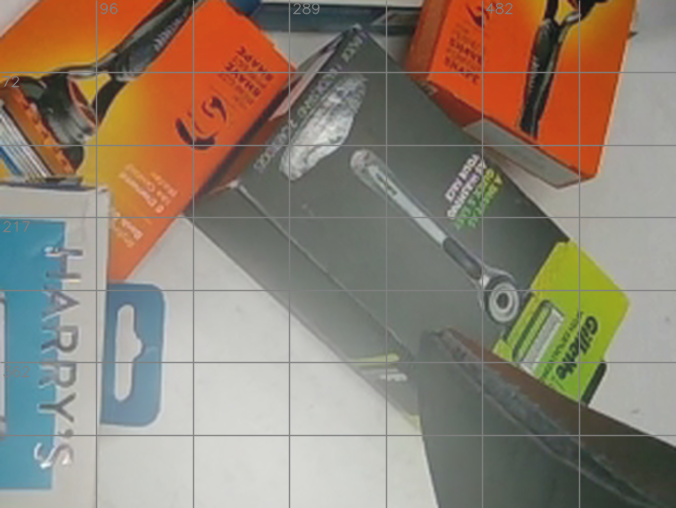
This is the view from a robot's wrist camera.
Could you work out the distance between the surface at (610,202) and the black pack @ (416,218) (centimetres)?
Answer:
17.9
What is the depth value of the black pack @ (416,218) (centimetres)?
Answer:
38.3
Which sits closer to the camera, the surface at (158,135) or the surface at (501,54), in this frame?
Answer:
surface at (158,135)
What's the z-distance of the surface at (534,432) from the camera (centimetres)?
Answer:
10.4
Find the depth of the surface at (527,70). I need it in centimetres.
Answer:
42.5
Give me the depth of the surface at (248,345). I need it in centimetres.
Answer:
39.6
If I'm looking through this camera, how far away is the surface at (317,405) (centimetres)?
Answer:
40.9
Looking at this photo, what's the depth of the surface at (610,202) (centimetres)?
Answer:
52.0
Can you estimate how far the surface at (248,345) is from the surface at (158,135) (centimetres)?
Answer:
10.0
